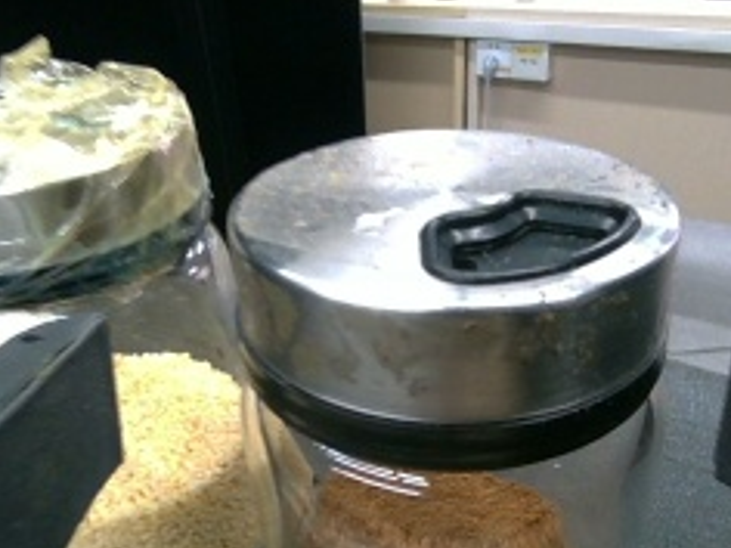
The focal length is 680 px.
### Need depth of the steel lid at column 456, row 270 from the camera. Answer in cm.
7 centimeters.

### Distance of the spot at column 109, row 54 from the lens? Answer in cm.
138 centimeters.

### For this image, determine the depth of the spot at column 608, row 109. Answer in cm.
148 centimeters.

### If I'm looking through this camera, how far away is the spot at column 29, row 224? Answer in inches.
4 inches.

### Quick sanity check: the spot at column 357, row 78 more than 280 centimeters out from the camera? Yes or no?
No.

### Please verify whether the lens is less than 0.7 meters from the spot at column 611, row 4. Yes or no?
No.

